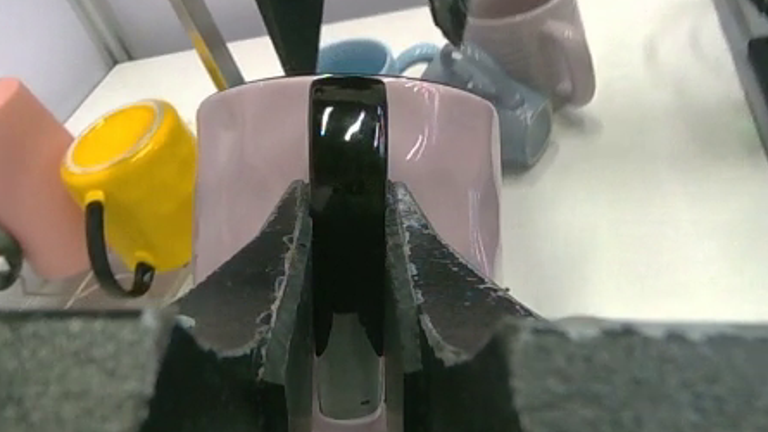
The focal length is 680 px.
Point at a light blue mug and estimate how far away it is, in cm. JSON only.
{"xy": [366, 57], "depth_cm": 52.7}
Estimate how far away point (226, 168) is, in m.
0.17
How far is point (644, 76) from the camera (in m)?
0.52
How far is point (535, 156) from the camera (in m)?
0.48
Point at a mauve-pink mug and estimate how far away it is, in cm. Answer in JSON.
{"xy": [251, 127], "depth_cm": 16.6}
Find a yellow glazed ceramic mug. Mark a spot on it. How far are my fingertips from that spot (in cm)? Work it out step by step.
Where the fingertips would meet: at (358, 198), depth ≈ 14.9 cm
Yellow glazed ceramic mug: at (128, 168), depth ≈ 40.4 cm
Forward = object depth − fingertip depth = 40.4 − 14.9 = 25.5 cm
Right of the fingertips ≈ -13.7 cm
Down from the fingertips ≈ 1.3 cm
Straight-line distance = √(forward² + right² + down²) = √(25.5² + (-13.7)² + 1.3²) = 29.0 cm
